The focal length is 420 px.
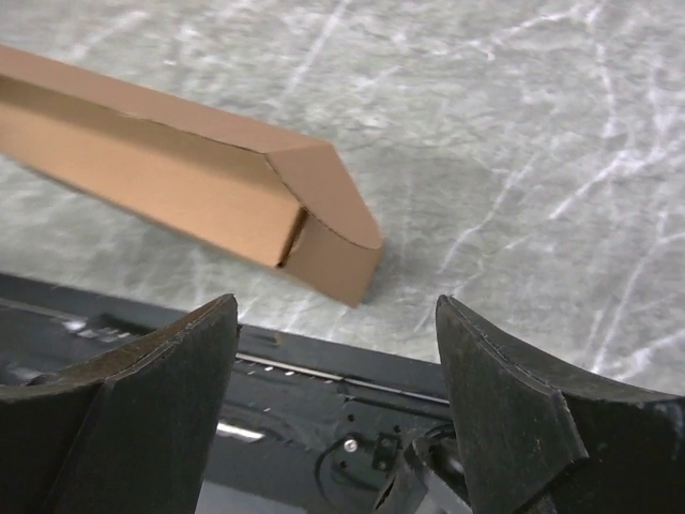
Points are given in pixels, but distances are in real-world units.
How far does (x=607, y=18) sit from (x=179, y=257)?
1.484ft

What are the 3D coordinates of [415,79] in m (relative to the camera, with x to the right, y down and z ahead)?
(0.061, -0.164, 0.392)

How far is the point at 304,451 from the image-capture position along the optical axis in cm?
37.4

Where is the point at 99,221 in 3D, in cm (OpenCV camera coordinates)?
(-26.9, -3.6, 44.6)

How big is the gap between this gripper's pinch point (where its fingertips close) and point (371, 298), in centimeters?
23.2

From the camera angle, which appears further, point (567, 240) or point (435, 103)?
point (435, 103)

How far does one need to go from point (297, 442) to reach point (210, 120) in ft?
0.951

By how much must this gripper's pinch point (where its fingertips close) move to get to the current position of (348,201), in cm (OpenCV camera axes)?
(0.4, -4.8, 8.2)

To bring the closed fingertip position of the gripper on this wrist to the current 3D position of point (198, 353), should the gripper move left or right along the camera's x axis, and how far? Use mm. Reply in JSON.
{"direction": "left", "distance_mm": 35}

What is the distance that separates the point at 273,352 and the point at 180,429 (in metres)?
0.299

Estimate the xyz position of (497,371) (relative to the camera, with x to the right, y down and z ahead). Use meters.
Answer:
(0.031, 0.025, 0.089)

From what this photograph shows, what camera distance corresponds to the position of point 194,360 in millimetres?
109

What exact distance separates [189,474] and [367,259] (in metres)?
0.242

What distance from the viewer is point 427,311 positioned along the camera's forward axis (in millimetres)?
368

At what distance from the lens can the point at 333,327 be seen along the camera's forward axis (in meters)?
0.383

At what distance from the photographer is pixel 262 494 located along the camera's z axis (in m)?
0.378

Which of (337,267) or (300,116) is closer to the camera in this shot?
(337,267)

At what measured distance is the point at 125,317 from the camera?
0.430 meters

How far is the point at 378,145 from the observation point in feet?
1.288

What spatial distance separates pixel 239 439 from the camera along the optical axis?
38.8cm

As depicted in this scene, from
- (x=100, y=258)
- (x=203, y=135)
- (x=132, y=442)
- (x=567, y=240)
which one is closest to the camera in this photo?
(x=132, y=442)

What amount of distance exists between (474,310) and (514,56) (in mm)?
231

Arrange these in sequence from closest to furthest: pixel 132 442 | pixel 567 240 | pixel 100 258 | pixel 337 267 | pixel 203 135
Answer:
pixel 132 442, pixel 203 135, pixel 337 267, pixel 567 240, pixel 100 258

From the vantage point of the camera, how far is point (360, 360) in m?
0.377

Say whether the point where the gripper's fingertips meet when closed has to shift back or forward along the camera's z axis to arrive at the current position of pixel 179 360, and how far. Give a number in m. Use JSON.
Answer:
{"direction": "back", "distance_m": 0.049}

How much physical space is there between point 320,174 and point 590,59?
0.306 m

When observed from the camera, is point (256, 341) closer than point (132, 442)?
No
